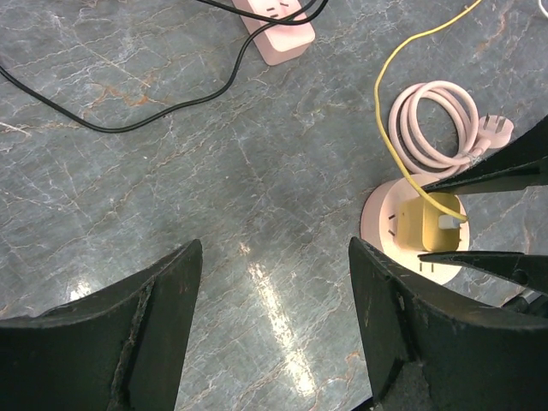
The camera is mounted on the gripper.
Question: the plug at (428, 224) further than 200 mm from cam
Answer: yes

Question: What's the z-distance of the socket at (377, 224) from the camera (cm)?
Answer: 28 cm

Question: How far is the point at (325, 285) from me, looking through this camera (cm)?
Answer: 29 cm

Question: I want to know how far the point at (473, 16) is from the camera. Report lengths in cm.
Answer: 40 cm

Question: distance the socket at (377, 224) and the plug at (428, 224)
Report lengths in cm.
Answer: 5 cm

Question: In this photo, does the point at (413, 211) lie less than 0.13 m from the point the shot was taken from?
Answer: no

